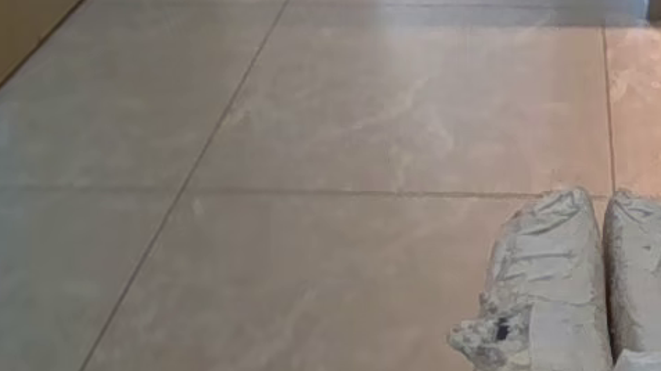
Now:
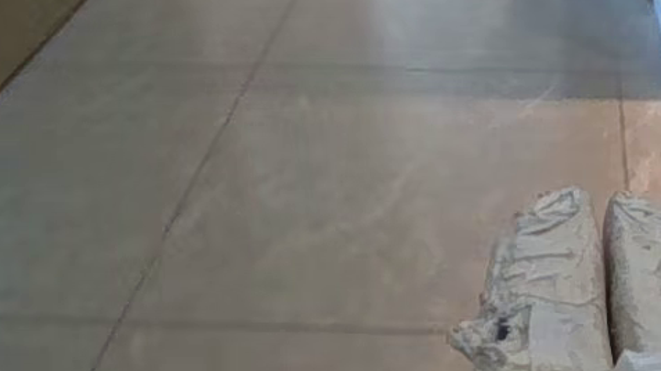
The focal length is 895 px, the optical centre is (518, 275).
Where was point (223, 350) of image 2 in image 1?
[272, 209]
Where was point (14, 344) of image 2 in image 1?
[98, 206]
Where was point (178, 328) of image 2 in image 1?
[233, 194]
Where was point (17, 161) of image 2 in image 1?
[84, 76]
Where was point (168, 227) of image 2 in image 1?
[219, 123]
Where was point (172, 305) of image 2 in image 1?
[227, 178]
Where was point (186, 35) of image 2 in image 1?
out of view
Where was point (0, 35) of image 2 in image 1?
out of view
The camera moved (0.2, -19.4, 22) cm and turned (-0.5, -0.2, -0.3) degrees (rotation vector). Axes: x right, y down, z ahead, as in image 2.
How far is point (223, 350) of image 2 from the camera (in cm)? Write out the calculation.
Match in image 1: (272, 209)
Lens distortion: small
Without the rotation = (272, 209) rotated by (0.5, 0.2, 0.3) degrees = (276, 200)
Parallax in y = 200 - 350 = -150 px
Pixels from centre = 200 - 275 = -75 px
Depth = (focal length · move down - pixels from centre · move ahead) / parallax = (895 · (-19.4) - (-75) · 22) / (-150) = (-17363 - (-1650)) / (-150) = -15713 / (-150) = 104.8 cm
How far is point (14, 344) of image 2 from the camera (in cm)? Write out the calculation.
Match in image 1: (98, 206)
Lens distortion: small
Without the rotation = (98, 206) rotated by (0.5, 0.2, 0.3) degrees = (102, 196)
Parallax in y = 196 - 344 = -148 px
Pixels from centre = 196 - 275 = -79 px
Depth = (focal length · move down - pixels from centre · move ahead) / parallax = (895 · (-19.4) - (-79) · 22) / (-148) = (-17363 - (-1738)) / (-148) = -15625 / (-148) = 105.6 cm
